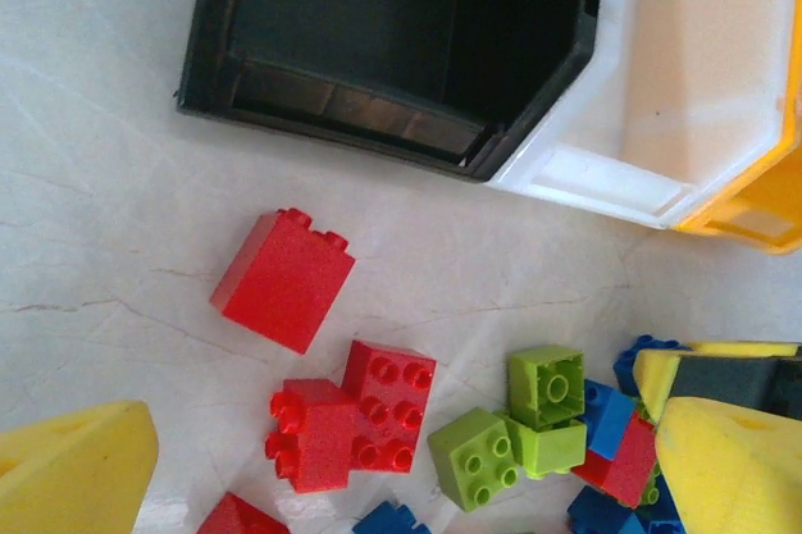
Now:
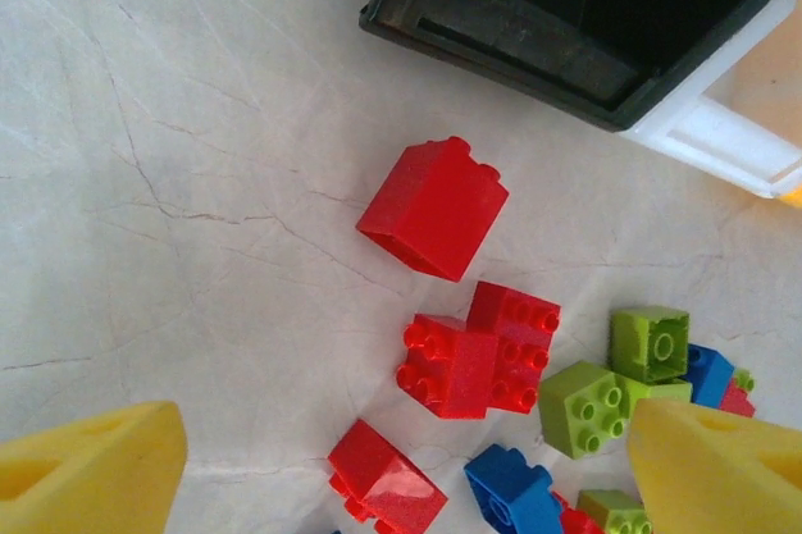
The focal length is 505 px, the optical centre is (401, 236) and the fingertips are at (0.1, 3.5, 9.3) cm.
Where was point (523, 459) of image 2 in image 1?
[411, 517]
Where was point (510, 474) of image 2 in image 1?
out of view
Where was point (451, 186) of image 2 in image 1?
[288, 260]
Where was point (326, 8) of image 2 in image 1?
[159, 86]
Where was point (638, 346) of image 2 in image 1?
[529, 390]
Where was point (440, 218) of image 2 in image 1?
[277, 293]
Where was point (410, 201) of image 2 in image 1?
[242, 279]
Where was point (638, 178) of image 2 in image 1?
[526, 219]
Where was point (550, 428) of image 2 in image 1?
[445, 480]
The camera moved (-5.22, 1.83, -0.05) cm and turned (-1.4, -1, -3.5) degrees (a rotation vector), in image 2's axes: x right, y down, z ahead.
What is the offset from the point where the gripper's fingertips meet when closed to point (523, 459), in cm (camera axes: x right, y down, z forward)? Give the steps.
In image 1: (411, 517)
Lens distortion: small
With the camera's turn undone = (411, 517) rotated by (1.4, 1, 3.5) degrees = (403, 501)
Disparity in x = 403 - 523 = -120 px
Pixels from centre = 403 - 401 = 2 px
Depth = (focal length * move right - pixels from centre * move ahead) / disparity = (505 * (-5.22) - 2 * (-0.05)) / (-120) = (-2636.1 - (-0.1)) / (-120) = -2636 / (-120) = 22.0 cm
Right of the camera = (x - centre x) * depth / focal length = (523 - 401) * 22.0 / 505 = 5.3 cm
Down from the camera = (y - centre y) * depth / focal length = (459 - 236) * 22.0 / 505 = 9.7 cm
Offset = (right, down, depth) - fingertips = (5.3, 9.7, 22.0) - (0.1, 3.5, 9.3) = (5.2, 6.2, 12.7) cm
Is that point where the fingertips would close? no
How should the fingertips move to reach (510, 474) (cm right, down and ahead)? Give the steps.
In image 1: out of view, so can't triangulate
Depth by eye ~ 20.7 cm
Right of the camera = (x - centre x) * depth / focal length = (510 - 401) * 20.7 / 505 = 4.5 cm
Down from the camera = (y - centre y) * depth / focal length = (474 - 236) * 20.7 / 505 = 9.8 cm
Offset = (right, down, depth) - fingertips = (4.5, 9.8, 20.7) - (0.1, 3.5, 9.3) = (4.4, 6.3, 11.4) cm
Is that point where the fingertips would close? no
